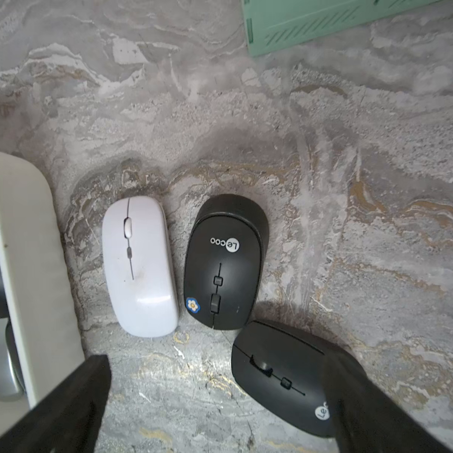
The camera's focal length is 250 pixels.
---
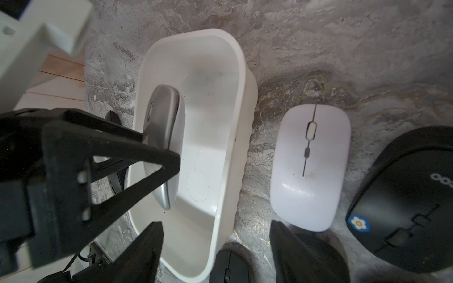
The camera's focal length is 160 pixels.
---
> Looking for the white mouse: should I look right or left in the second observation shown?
Right
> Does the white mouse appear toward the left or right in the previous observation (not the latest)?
Left
